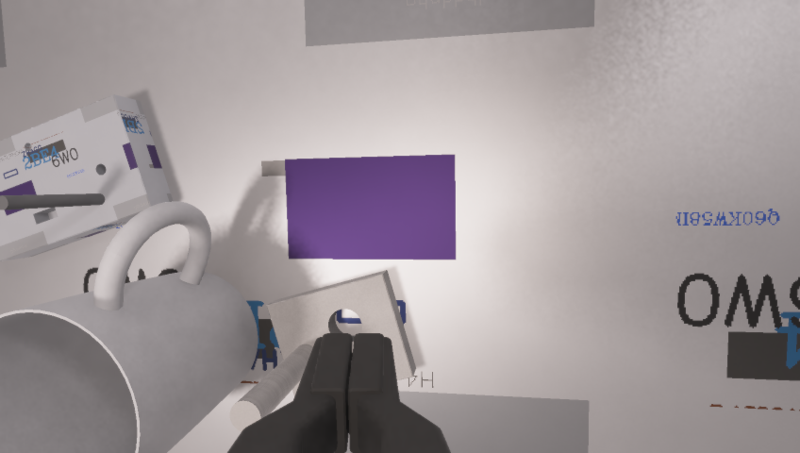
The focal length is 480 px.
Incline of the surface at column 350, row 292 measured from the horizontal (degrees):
0 deg
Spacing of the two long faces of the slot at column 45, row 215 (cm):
0.6 cm
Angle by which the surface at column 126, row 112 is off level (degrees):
90 deg
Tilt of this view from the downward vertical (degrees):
10 deg
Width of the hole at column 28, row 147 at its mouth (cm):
0.4 cm
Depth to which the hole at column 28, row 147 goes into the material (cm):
0.3 cm
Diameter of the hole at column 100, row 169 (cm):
0.6 cm
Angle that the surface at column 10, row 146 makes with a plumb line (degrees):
90 deg
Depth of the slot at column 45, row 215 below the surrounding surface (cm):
0.9 cm
